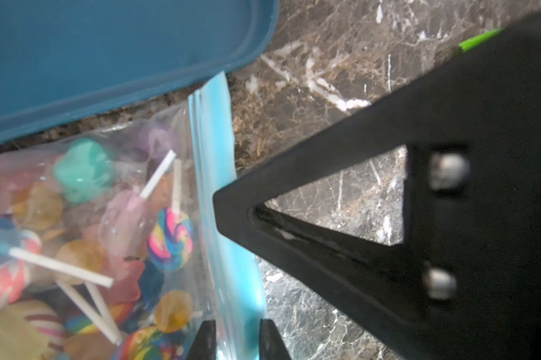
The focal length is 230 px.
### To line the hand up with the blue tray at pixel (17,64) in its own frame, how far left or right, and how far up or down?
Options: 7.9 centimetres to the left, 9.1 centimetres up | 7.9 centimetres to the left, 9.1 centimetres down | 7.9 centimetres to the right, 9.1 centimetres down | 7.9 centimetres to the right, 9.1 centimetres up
7.9 centimetres to the left, 9.1 centimetres up

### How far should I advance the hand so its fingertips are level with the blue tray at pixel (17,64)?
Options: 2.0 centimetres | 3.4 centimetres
3.4 centimetres

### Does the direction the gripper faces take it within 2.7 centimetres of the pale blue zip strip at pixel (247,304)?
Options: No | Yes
Yes

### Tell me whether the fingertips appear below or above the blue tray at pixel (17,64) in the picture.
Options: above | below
below

